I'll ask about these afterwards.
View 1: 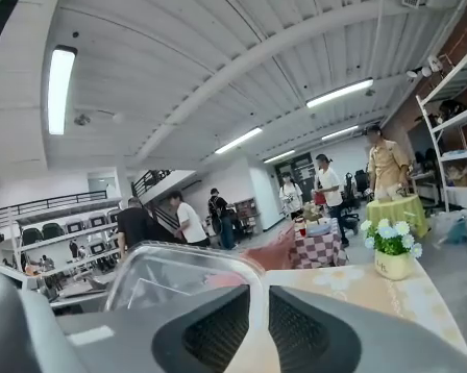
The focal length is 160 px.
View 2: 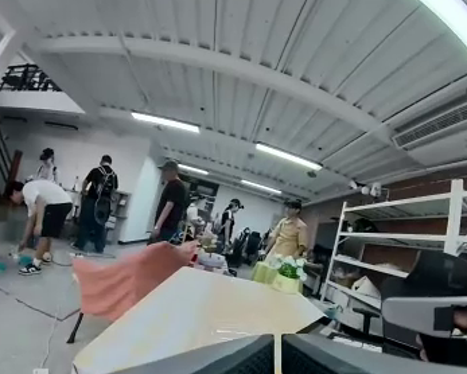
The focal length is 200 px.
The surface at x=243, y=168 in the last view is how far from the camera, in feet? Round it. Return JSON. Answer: {"answer_ft": 19}
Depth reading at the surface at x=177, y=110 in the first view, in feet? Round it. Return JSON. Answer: {"answer_ft": 8}
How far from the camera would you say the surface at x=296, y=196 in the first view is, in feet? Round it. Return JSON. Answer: {"answer_ft": 10}
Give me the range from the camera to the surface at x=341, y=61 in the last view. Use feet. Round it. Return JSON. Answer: {"answer_ft": 6}
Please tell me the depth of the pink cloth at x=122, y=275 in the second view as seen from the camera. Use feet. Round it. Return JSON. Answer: {"answer_ft": 3}
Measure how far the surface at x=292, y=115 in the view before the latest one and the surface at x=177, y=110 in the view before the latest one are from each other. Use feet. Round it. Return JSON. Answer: {"answer_ft": 8}
